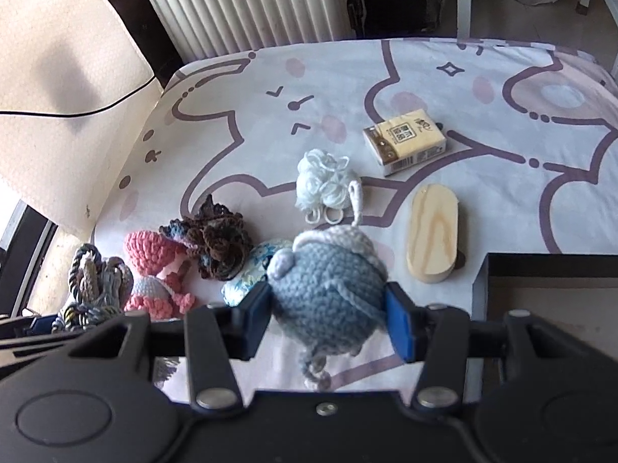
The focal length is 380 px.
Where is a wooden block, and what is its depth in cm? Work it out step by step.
Position in the image: (433, 224)
Edge pixels: (408, 233), (457, 234)
Span in the image = sqrt((457 - 408)^2 + (234 - 233)^2) = 49 px
Actual span: about 4.4 cm
Depth = focal length * actual span / span in the image = 380 * 4.4 / 49 = 34.1 cm
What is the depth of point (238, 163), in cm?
45.4
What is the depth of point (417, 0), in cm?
72.5
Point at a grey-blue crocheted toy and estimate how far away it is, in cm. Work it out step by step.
Position in the image: (328, 281)
Edge pixels: (281, 326), (387, 276)
Span in the image = sqrt((387 - 281)^2 + (326 - 276)^2) = 117 px
Actual span: about 4.2 cm
Depth = focal length * actual span / span in the image = 380 * 4.2 / 117 = 13.6 cm
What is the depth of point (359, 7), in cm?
64.6
